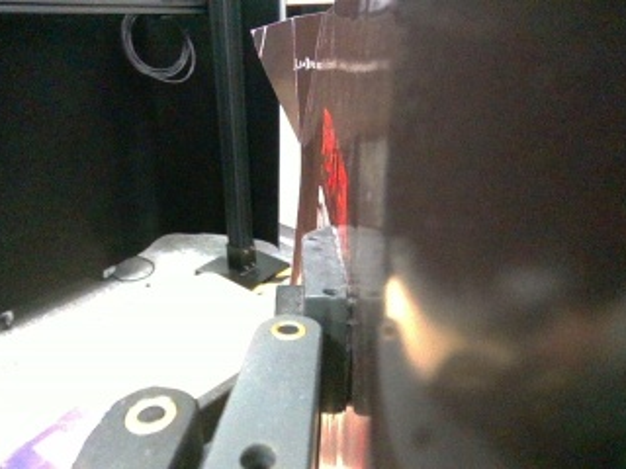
**Question:** If I'm looking through this camera, how far away is the point at x=44, y=141?
**Answer:** 130 centimeters

**Question:** From where this photo was taken, how far away is the point at x=110, y=122?
**Answer:** 144 centimeters

**Question:** How do the point at x=38, y=157 and the point at x=268, y=118 compare, which is closer to the camera?
**Answer:** the point at x=38, y=157

